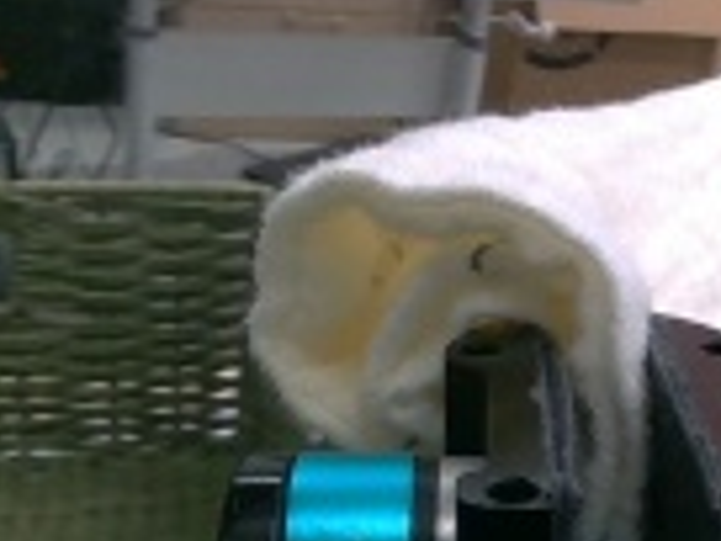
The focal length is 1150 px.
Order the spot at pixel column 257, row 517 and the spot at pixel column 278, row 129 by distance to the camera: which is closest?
The spot at pixel column 257, row 517.
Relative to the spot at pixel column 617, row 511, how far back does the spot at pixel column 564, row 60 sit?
242.8cm.
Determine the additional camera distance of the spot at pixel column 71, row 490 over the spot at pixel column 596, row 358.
33.9cm.
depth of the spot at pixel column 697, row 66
261.8cm.
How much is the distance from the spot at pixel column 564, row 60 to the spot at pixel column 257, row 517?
252.4cm.
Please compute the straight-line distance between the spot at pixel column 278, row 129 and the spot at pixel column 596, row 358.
266.2cm.
